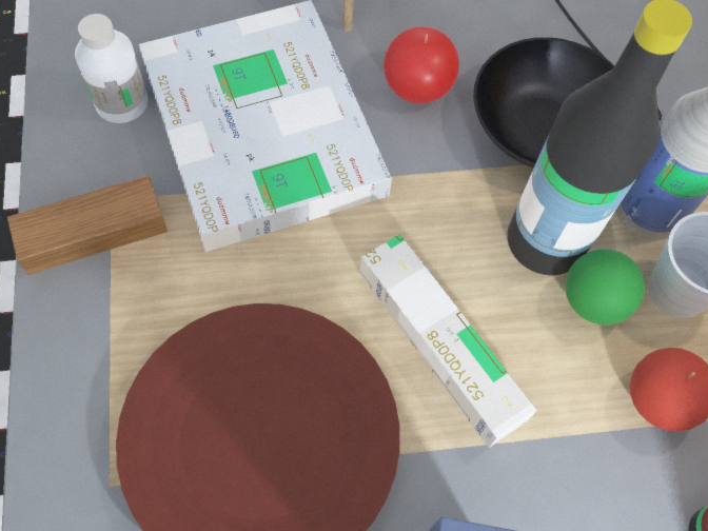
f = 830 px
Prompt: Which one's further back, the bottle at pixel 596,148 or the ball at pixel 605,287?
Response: The ball

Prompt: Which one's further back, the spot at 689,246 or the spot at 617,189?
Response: The spot at 689,246

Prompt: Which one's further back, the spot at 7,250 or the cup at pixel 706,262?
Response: The spot at 7,250

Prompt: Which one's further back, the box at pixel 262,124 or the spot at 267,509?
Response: The box at pixel 262,124

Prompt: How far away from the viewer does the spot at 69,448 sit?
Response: 68.5 centimetres

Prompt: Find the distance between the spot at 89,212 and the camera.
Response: 74.4 centimetres

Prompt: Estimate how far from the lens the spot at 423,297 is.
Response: 71.5 centimetres

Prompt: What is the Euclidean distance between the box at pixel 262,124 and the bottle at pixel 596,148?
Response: 32.9 centimetres

